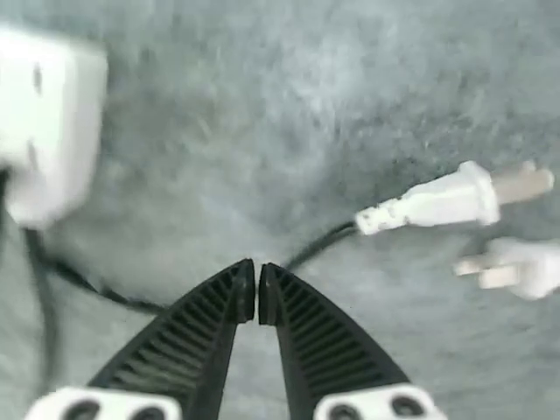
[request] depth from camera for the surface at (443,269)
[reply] 14.0 cm
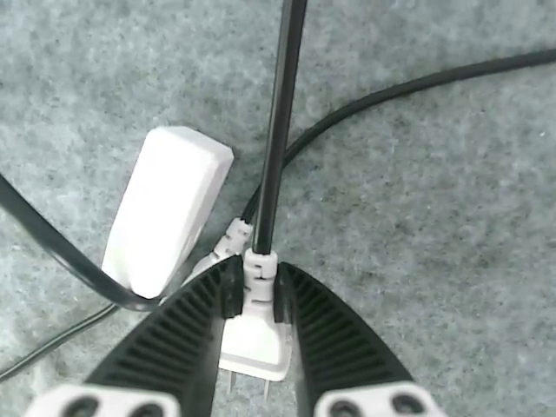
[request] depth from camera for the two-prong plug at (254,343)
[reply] 12.5 cm
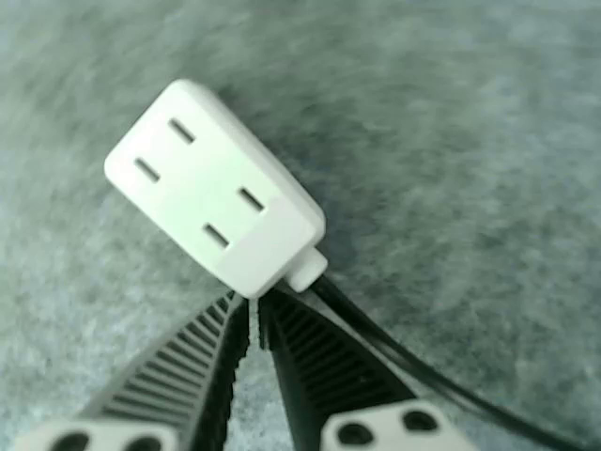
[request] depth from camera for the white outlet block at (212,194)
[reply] 9.6 cm
